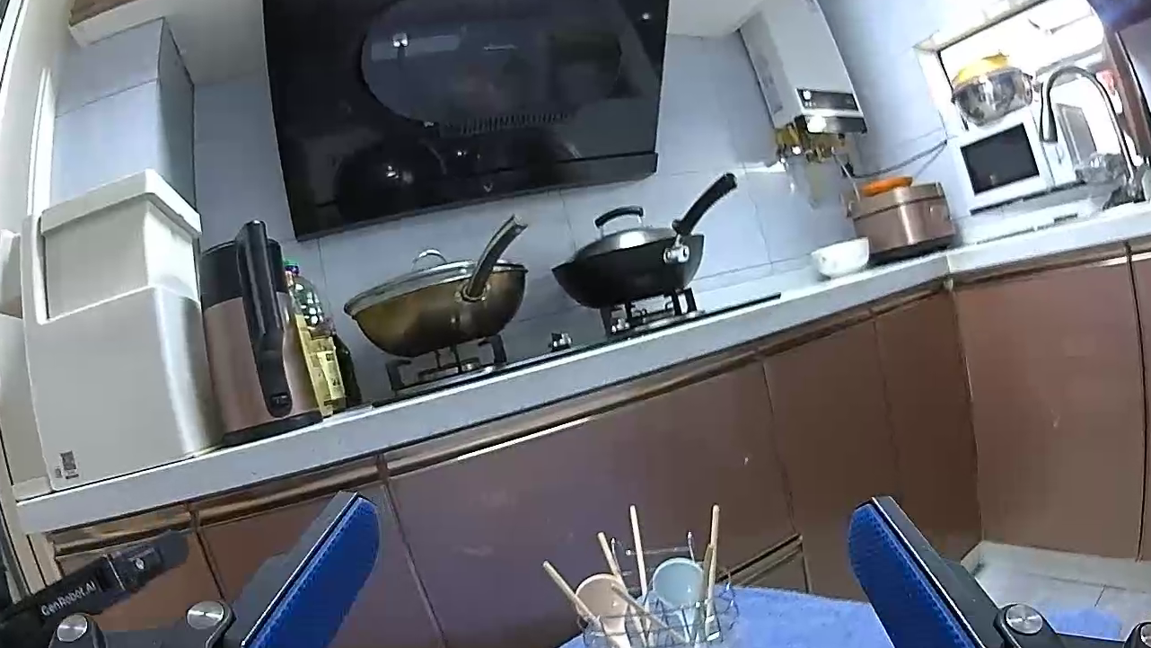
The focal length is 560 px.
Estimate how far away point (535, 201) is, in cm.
130.0
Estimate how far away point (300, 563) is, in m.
0.09
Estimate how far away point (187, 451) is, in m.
0.50
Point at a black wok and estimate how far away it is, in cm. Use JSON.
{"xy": [628, 265], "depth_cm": 101.6}
